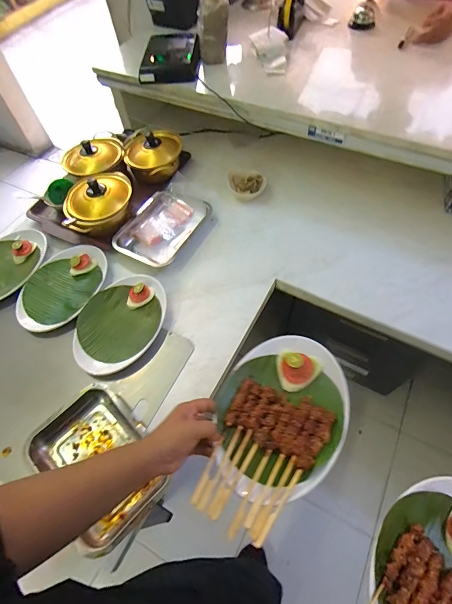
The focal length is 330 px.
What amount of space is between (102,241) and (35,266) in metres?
0.186

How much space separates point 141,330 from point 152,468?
0.371 meters

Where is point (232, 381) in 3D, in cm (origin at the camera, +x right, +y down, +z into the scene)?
(1.0, 13.0, 53.8)

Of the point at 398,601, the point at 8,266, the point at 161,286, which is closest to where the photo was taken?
the point at 398,601

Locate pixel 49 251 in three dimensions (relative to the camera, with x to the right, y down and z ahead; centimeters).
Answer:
(-47.9, -13.8, 88.9)

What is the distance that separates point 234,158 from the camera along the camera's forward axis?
110.8 cm

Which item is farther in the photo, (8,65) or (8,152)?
(8,152)

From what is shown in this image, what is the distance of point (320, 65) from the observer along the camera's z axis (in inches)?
42.87

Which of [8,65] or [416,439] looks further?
[8,65]

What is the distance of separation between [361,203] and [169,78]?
62.6 centimetres

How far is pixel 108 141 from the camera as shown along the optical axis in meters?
0.991

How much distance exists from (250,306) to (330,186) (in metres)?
0.466

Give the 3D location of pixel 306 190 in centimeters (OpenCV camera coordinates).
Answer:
(23.3, -32.3, 94.7)

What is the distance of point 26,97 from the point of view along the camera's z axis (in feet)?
6.802

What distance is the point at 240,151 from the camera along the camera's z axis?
1115 millimetres

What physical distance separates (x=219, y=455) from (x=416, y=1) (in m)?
1.300

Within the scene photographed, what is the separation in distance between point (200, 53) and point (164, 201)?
1.360 feet

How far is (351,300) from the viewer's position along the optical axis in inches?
31.18

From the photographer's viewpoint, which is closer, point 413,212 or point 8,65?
point 413,212

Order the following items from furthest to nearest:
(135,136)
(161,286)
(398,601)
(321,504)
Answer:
(321,504) → (135,136) → (161,286) → (398,601)

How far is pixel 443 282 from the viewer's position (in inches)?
30.24

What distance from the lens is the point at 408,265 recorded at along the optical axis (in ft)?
2.614

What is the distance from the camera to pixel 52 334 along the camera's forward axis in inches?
30.07
